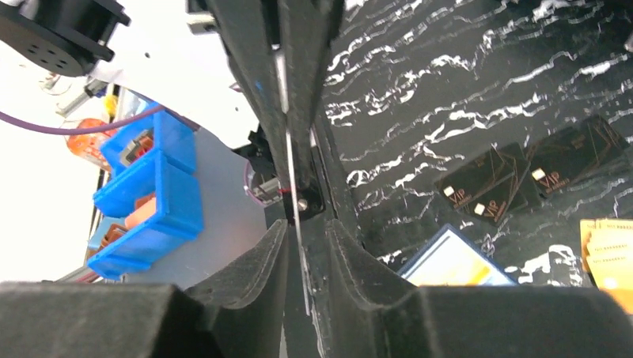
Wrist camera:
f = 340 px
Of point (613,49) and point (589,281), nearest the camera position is point (589,281).
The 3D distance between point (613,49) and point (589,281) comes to 28.2 cm.
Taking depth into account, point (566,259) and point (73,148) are 96.9 cm apart.
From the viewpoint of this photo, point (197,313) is 3.5 cm away.
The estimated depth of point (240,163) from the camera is 68.7 cm.
